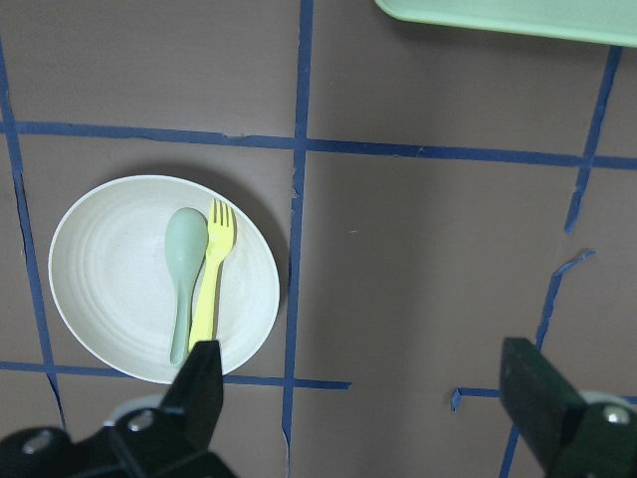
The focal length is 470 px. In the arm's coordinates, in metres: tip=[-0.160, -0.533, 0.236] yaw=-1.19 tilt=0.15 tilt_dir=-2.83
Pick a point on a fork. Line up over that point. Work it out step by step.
Fork: pixel (222, 221)
Going straight down, the gripper lands at: (349, 180)
Offset right in the image ≈ -0.107 m
Offset up in the image ≈ -0.031 m
Image right, in the arm's axes = (cos(yaw), sin(yaw)) = (cos(-1.19), sin(-1.19)) = (0.372, -0.928)
Image up, in the arm's axes = (-sin(yaw), cos(yaw)) = (0.928, 0.372)
Move = offset right × image right + offset up × image up = -0.107 × (0.372, -0.928) + (-0.031) × (0.928, 0.372) = (-0.069, 0.088) m
New position = tip + move = (-0.160, -0.533) + (-0.069, 0.088) = (-0.229, -0.445) m
Length of the move = √((-0.069)² + 0.088²) = 0.112 m
Lined up before moving (within 0.02 m)? 0.112 ≥ 0.02, so no
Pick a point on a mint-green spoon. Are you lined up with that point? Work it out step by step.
Mint-green spoon: pixel (186, 231)
Going straight down, the gripper lands at: (349, 180)
Offset right in the image ≈ -0.137 m
Offset up in the image ≈ -0.039 m
Image right, in the arm's axes = (cos(yaw), sin(yaw)) = (cos(-1.19), sin(-1.19)) = (0.372, -0.928)
Image up, in the arm's axes = (-sin(yaw), cos(yaw)) = (0.928, 0.372)
Move = offset right × image right + offset up × image up = -0.137 × (0.372, -0.928) + (-0.039) × (0.928, 0.372) = (-0.087, 0.113) m
New position = tip + move = (-0.160, -0.533) + (-0.087, 0.113) = (-0.247, -0.420) m
Length of the move = √((-0.087)² + 0.113²) = 0.143 m
Lined up (within 0.02 m)? 0.143 ≥ 0.02, so no
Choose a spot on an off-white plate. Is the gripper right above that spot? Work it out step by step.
Off-white plate: pixel (109, 279)
Going straight down, the gripper lands at: (349, 180)
Offset right in the image ≈ -0.217 m
Offset up in the image ≈ -0.087 m
Image right, in the arm's axes = (cos(yaw), sin(yaw)) = (cos(-1.19), sin(-1.19)) = (0.372, -0.928)
Image up, in the arm's axes = (-sin(yaw), cos(yaw)) = (0.928, 0.372)
Move = offset right × image right + offset up × image up = -0.217 × (0.372, -0.928) + (-0.087) × (0.928, 0.372) = (-0.161, 0.169) m
New position = tip + move = (-0.160, -0.533) + (-0.161, 0.169) = (-0.321, -0.364) m
Length of the move = √((-0.161)² + 0.169²) = 0.233 m
Lined up (within 0.02 m)? 0.233 ≥ 0.02, so no
